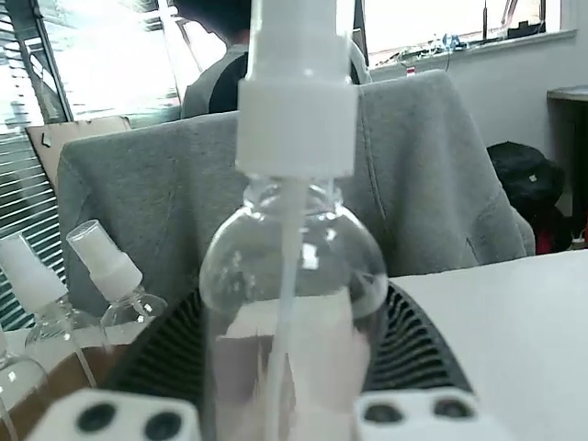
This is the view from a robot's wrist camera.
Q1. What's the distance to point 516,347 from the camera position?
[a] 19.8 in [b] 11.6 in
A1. b

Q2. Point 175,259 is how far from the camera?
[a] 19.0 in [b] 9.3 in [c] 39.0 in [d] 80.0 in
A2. a

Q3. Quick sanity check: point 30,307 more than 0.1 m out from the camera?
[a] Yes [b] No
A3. a

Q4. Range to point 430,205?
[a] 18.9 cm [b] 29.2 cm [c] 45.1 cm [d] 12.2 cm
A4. c

